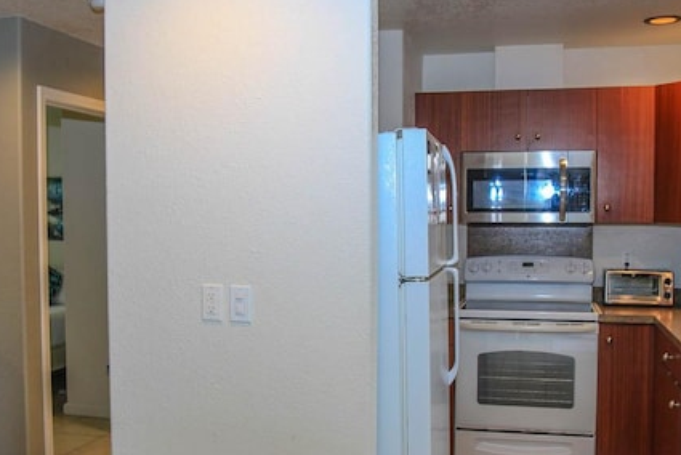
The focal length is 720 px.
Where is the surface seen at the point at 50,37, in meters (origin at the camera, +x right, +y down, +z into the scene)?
(-1.51, -0.99, 3.82)

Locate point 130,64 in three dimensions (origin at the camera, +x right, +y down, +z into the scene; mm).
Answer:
(-652, -504, 2266)

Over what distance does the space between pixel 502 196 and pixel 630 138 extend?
762 millimetres

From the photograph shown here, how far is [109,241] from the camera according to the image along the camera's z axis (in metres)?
2.32

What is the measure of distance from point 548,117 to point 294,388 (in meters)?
2.61

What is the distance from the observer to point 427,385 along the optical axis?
7.68 feet

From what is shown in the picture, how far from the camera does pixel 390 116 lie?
3862mm

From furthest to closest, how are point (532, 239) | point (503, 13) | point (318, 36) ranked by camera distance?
point (532, 239) > point (503, 13) > point (318, 36)

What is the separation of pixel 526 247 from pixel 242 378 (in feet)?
8.92

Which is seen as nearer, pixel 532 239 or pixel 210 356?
pixel 210 356

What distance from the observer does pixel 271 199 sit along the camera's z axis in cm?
213

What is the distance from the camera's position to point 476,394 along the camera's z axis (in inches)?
152

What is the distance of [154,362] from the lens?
7.41ft

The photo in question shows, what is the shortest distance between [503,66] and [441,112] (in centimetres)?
51

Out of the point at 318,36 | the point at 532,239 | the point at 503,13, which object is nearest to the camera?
the point at 318,36

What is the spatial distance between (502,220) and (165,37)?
242cm

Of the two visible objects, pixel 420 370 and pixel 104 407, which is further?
pixel 104 407

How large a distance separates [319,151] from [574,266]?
2588 mm

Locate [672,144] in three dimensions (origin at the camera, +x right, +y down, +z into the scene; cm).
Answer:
(178, -44, 385)

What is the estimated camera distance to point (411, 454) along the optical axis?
7.68ft

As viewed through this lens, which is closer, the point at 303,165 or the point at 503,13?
the point at 303,165

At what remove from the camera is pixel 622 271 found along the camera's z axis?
411 centimetres

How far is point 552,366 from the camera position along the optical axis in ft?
12.4
